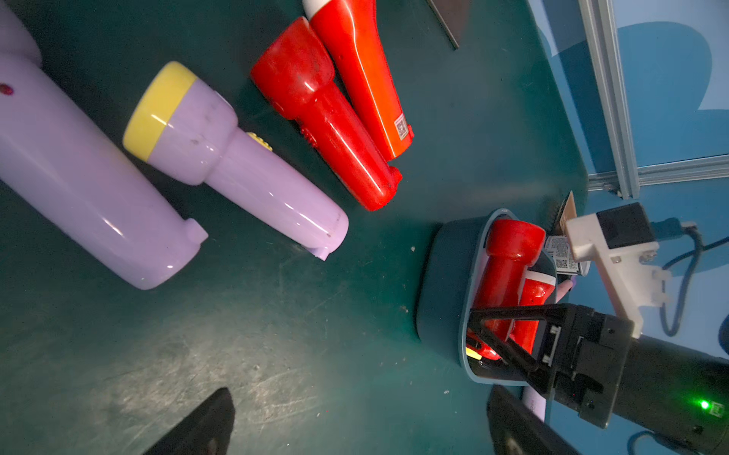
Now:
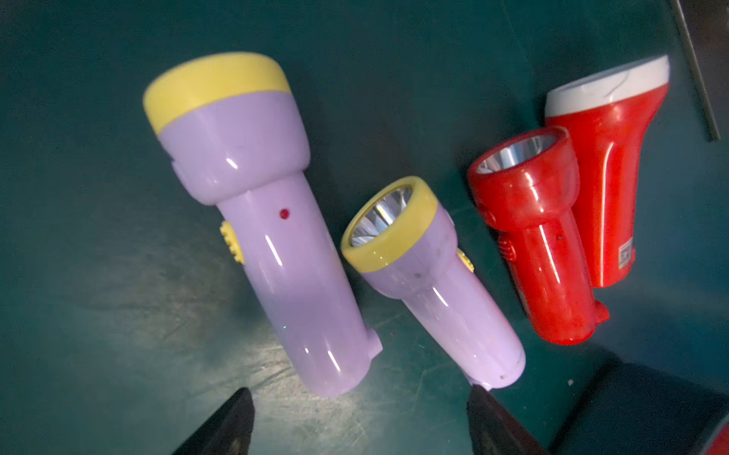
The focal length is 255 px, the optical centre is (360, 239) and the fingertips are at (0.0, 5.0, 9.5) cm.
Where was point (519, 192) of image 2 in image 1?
[281, 71]
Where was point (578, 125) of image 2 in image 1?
[325, 21]
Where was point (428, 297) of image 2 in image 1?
[225, 170]
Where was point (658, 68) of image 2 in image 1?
out of view
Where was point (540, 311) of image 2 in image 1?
[355, 186]
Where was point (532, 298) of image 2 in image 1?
[345, 176]
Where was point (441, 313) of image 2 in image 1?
[247, 186]
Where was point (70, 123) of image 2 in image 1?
out of view
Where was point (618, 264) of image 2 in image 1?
[399, 136]
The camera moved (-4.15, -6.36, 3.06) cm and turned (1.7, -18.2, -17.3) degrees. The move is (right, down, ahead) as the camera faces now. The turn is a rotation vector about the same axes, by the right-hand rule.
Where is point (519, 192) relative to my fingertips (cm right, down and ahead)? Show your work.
Same point in image 1: (281, 71)
Lens distortion: small
Corrected for the turn = (281, 71) rotated by (-1.7, 18.2, 17.3) degrees = (414, 81)
Parallax in y = 81 - 192 = -111 px
Pixels from centre = 81 - 239 = -158 px
Depth = (focal length * move down - pixels from centre * move ahead) / parallax = (255 * (-6.36) - (-158) * 3.06) / (-111) = (-1621.8 - (-483.48)) / (-111) = -1138.32 / (-111) = 10.3 cm
Right of the camera = (x - centre x) * depth / focal length = (519 - 360) * 10.3 / 255 = 6.4 cm
Down from the camera = (y - centre y) * depth / focal length = (192 - 239) * 10.3 / 255 = -1.9 cm
From the fingertips = (right, down, depth) - fingertips = (6.4, -1.9, 10.3) - (0.0, 5.0, 9.5) = (6.4, -6.9, 0.8) cm
Between the fingers? no
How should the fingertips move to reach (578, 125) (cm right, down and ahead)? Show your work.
Same point in image 1: (325, 21)
Lens distortion: small
Corrected for the turn = (325, 21) rotated by (-1.7, 18.2, 17.3) degrees = (473, 35)
Parallax in x = 473 - 578 = -105 px
Pixels from centre = 473 - 360 = 113 px
Depth = (focal length * move right - pixels from centre * move ahead) / parallax = (255 * (-4.15) - 113 * 3.06) / (-105) = (-1058.25 - 345.78) / (-105) = -1404.03 / (-105) = 13.4 cm
Right of the camera ≈ 11.5 cm
Down from the camera ≈ -5.7 cm
From the fingertips = (right, down, depth) - fingertips = (11.5, -5.7, 13.4) - (0.0, 5.0, 9.5) = (11.5, -10.7, 3.9) cm
Between the fingers? no
